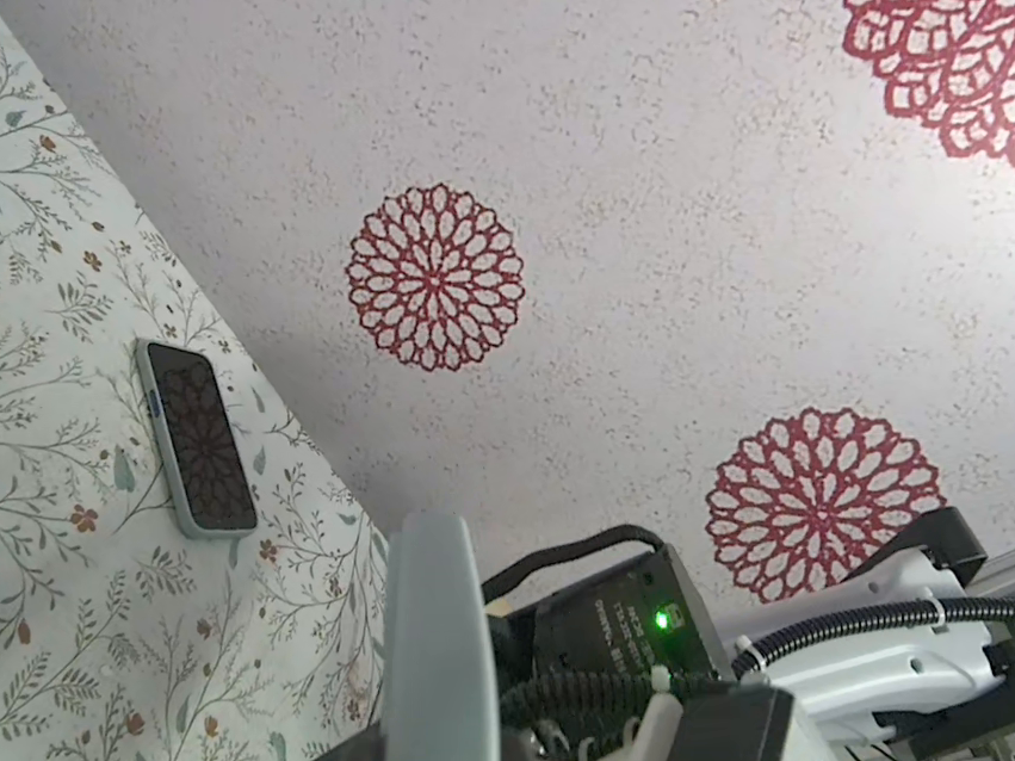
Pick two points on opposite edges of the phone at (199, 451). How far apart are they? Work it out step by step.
Physical size ~ 14.3 cm
Endpoints: (170, 345), (223, 537)
Size in the image = sqrt((223 - 170)**2 + (537 - 345)**2) = 199 px
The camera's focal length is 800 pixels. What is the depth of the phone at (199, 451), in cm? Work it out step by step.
Depth = focal length * physical size / size in the image = 800 * 14.3 / 199 = 57.5 cm
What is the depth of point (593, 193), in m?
0.705
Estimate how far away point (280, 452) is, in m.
0.678
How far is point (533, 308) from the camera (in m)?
0.745
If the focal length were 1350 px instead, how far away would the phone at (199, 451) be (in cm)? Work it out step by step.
Depth = focal length * physical size / size in the image = 1350 * 14.3 / 199 = 97.0 cm
